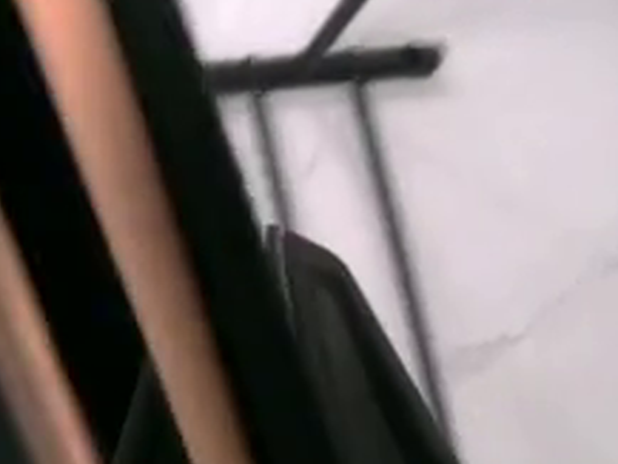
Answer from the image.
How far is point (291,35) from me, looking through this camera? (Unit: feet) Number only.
4.0
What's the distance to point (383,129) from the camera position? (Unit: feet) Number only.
4.0
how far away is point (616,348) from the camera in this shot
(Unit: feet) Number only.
4.0
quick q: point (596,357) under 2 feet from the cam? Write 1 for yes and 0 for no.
0
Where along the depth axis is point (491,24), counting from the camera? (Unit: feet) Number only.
4.3
